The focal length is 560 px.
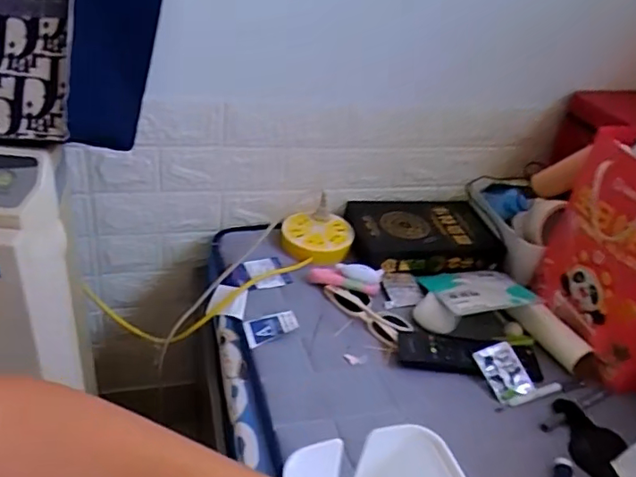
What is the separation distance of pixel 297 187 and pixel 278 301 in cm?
23.5

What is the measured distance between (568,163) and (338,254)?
0.395 m

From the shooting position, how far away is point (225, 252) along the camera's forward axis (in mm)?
917

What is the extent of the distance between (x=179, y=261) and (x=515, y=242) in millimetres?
565

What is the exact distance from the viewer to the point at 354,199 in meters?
0.995

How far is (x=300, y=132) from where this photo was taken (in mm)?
912

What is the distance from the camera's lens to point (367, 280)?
0.825 metres

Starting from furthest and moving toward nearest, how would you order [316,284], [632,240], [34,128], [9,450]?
[316,284] → [632,240] → [34,128] → [9,450]

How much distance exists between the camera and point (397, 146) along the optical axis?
0.992 metres

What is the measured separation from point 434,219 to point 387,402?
397 millimetres

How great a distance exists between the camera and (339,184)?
3.188 feet

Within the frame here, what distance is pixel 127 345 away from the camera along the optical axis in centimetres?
102.6

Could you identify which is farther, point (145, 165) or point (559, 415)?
point (145, 165)

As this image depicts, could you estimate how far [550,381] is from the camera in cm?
72.1

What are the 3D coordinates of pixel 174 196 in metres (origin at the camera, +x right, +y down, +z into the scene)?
(-0.234, -0.069, 0.906)

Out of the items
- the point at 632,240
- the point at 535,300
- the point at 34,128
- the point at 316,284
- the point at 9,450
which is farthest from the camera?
the point at 316,284

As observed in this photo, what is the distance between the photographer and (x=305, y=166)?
94.0cm

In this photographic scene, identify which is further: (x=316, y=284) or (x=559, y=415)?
(x=316, y=284)

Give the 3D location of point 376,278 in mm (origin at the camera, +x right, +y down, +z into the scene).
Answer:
(87, 59, 827)

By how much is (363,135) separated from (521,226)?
302 millimetres

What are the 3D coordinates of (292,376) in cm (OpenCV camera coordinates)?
(-3.1, 16.9, 68.0)

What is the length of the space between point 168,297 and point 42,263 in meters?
0.414

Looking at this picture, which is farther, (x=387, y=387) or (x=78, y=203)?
(x=78, y=203)
